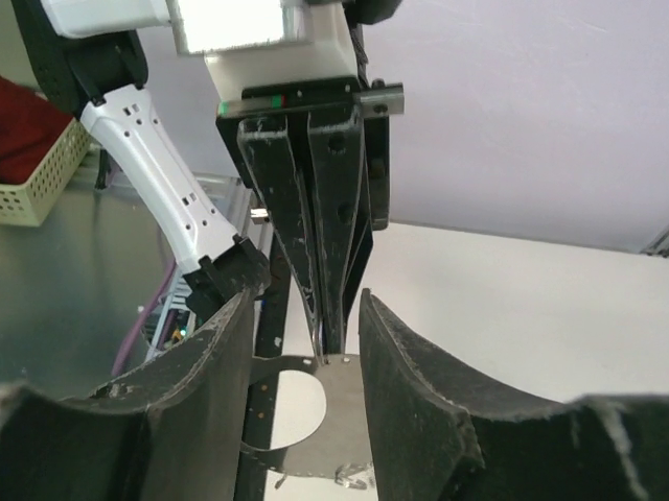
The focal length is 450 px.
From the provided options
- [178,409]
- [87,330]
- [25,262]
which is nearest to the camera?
[178,409]

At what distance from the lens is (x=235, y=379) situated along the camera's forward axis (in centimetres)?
10.2

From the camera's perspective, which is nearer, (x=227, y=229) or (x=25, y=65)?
(x=227, y=229)

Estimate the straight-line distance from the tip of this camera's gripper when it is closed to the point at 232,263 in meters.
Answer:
0.35

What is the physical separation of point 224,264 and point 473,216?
535 mm

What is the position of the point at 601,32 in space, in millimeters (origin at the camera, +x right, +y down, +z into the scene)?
(353, -289, 611)

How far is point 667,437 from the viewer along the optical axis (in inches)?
1.29

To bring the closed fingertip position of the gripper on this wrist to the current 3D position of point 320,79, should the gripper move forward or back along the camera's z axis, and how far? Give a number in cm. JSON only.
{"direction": "forward", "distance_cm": 3.5}

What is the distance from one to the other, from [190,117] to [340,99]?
607 mm

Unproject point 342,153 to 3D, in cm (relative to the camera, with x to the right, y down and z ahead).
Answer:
(0.3, -3.9, 18.3)

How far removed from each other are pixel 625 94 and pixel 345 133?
672 millimetres

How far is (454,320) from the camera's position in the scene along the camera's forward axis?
0.66 meters

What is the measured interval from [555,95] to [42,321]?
2.545ft

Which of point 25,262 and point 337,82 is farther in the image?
point 25,262

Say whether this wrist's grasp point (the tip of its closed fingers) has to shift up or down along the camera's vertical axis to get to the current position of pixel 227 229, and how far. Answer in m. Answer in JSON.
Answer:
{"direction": "up", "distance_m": 0.040}

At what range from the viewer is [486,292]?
2.314ft

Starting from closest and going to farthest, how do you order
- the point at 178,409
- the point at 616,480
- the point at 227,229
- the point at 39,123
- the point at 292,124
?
the point at 616,480
the point at 178,409
the point at 292,124
the point at 227,229
the point at 39,123

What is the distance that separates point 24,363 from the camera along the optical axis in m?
0.51

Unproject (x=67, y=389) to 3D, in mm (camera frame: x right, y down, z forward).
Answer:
(-307, 160, 498)

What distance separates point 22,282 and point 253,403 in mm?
359

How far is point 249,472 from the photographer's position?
47.8 centimetres

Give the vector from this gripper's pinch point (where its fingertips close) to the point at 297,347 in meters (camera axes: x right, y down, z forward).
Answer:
(-0.040, 0.110, 0.443)

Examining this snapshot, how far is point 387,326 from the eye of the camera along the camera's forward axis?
0.11 meters

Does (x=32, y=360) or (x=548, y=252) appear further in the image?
(x=548, y=252)

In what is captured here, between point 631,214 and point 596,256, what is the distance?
0.383 ft

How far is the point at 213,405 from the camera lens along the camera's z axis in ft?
0.26

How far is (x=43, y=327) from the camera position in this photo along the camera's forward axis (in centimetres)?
54.6
